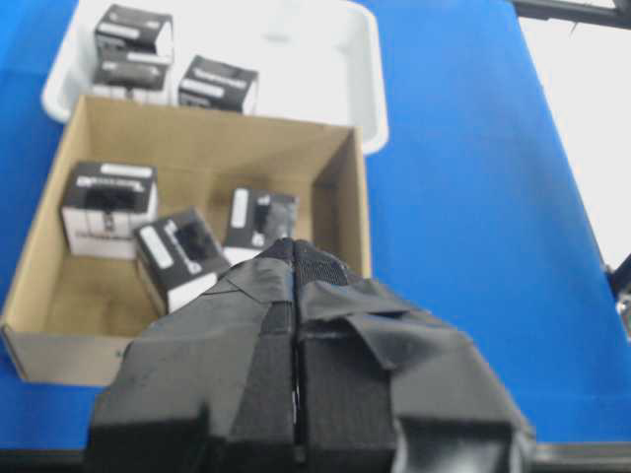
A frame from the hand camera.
Q: Which is at less depth: the spot at pixel x=452, y=209 or the spot at pixel x=378, y=355?
A: spot at pixel x=378, y=355
Q: Which is farther away in this picture, the spot at pixel x=379, y=184 or the spot at pixel x=58, y=270?
A: spot at pixel x=379, y=184
Q: What's the length of the vector from the spot at pixel x=378, y=355 to the spot at pixel x=58, y=270? I need it in mm. Just the number.
A: 418
Q: Guess how far the spot at pixel x=149, y=171 is from the lens. I need it in mm. Just the number.
A: 476
Q: Is the spot at pixel x=192, y=246 or the spot at pixel x=304, y=156 the nearer one?
A: spot at pixel x=192, y=246
Q: how far away is the spot at pixel x=379, y=184 from the spot at pixel x=149, y=171
I need it in mm. Just the number.
A: 214
Q: Estimate the distance that separates the spot at pixel x=452, y=209 and the spot at pixel x=304, y=156. I need it in mm. Just the number.
A: 146
